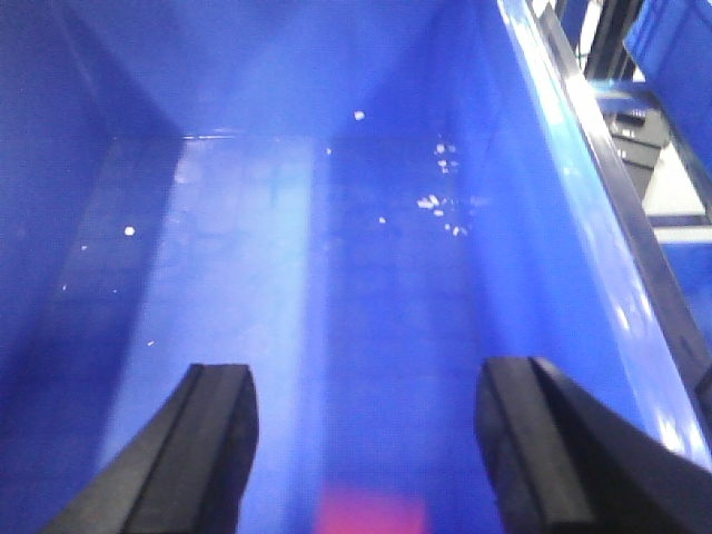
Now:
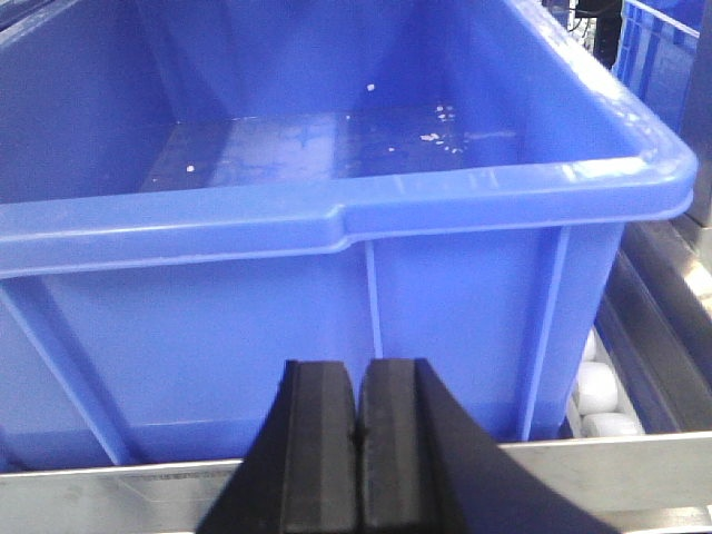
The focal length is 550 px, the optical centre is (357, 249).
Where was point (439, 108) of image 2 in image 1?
[440, 148]
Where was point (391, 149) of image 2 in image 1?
[380, 220]
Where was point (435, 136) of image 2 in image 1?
[434, 201]
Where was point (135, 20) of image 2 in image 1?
[47, 25]
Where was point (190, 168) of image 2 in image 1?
[129, 230]
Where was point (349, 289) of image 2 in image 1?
out of view
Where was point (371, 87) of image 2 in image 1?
[359, 115]
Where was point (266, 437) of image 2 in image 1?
on the gripper
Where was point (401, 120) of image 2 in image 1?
[393, 165]
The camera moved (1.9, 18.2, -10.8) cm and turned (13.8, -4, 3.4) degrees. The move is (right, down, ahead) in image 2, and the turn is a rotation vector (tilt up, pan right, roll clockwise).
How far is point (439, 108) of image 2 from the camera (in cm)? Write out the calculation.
Match in image 1: (440, 148)
Lens distortion: small
With the camera's turn undone = (440, 148) rotated by (-13.8, 4, -3.4) degrees = (476, 275)
Parallax in y = 275 − 108 = 167 px
Pixels from centre = 275 − 249 = 26 px
Depth = (focal length × move down − pixels from centre × move ahead) ÷ parallax = (550 × 18.2 − 26 × (-10.8)) ÷ 167 = (10010 − (-280.8)) ÷ 167 = 10290.8 ÷ 167 = 61.6 cm
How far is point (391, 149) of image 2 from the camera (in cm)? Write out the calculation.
Match in image 1: (380, 220)
Lens distortion: small
With the camera's turn undone = (380, 220) rotated by (-13.8, 4, -3.4) degrees = (422, 351)
Parallax in y = 351 − 149 = 202 px
Pixels from centre = 351 − 249 = 102 px
Depth = (focal length × move down − pixels from centre × move ahead) ÷ parallax = (550 × 18.2 − 102 × (-10.8)) ÷ 202 = (10010 − (-1101.6)) ÷ 202 = 11111.6 ÷ 202 = 55.0 cm
